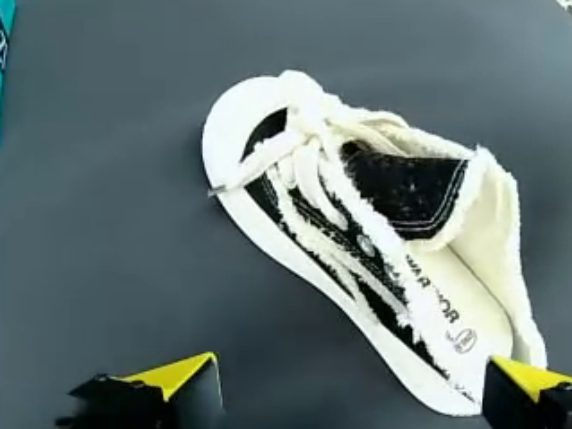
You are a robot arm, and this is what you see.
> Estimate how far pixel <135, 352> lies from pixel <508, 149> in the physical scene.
0.333 meters
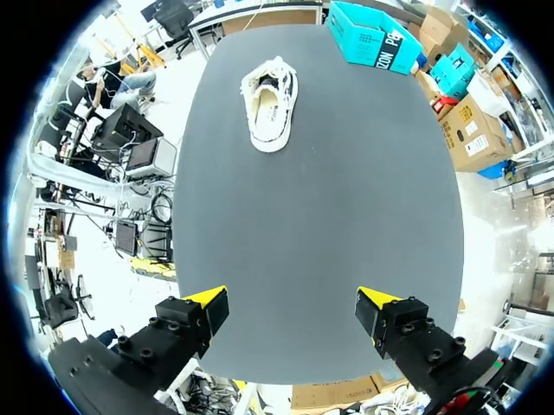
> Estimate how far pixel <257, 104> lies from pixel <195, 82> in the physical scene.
1.867 meters
